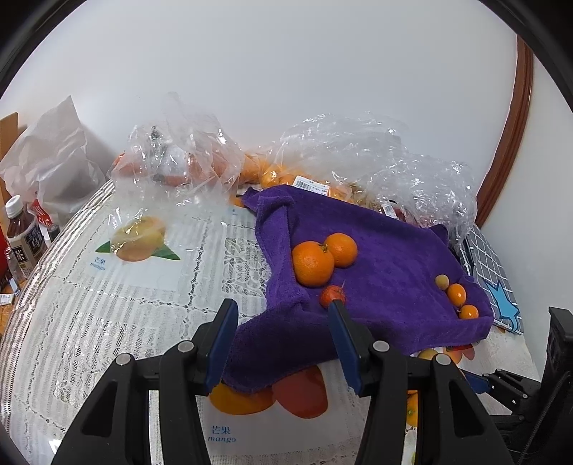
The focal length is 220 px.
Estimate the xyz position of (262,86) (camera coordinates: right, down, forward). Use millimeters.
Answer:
(-38, -299, 325)

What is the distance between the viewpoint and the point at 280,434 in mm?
102

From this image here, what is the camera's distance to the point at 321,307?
0.189m

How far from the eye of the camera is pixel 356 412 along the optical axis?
4.86 inches

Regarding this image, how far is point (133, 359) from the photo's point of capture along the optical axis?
0.063m

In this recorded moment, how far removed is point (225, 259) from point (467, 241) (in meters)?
0.491

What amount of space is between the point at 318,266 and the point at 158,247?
15.3 centimetres

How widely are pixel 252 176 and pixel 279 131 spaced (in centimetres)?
11.8

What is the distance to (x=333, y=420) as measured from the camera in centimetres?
11.6

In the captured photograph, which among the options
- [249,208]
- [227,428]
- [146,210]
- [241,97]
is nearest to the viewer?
[227,428]

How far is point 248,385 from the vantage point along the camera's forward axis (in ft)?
0.390

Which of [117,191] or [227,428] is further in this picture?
[117,191]

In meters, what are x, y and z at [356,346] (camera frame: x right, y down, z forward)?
(0.029, 0.039, 0.077)

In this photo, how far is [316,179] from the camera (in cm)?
35.7

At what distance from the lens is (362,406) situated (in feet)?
0.419

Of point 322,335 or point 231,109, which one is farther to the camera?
point 231,109

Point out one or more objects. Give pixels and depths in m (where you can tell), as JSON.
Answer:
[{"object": "tablecloth", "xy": [107, 322], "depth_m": 0.118}, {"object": "white bag", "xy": [54, 161]}, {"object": "small red fruit", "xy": [331, 295]}]

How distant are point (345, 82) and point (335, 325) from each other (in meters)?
0.442
